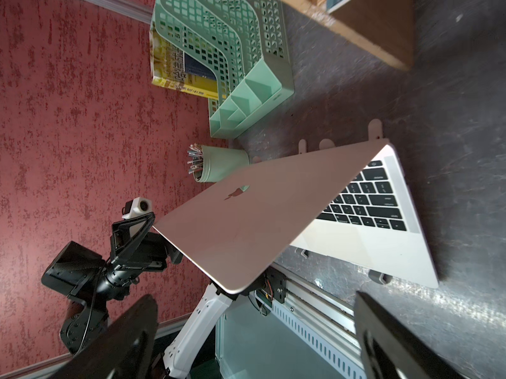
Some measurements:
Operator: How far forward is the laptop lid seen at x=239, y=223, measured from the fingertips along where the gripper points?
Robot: 104 mm
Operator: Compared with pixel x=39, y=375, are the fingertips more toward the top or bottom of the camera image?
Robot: top
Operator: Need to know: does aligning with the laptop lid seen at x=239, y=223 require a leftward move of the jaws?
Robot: yes
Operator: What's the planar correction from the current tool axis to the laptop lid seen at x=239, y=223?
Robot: left 13 mm; down 32 mm
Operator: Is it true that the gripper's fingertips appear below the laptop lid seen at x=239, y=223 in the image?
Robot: yes
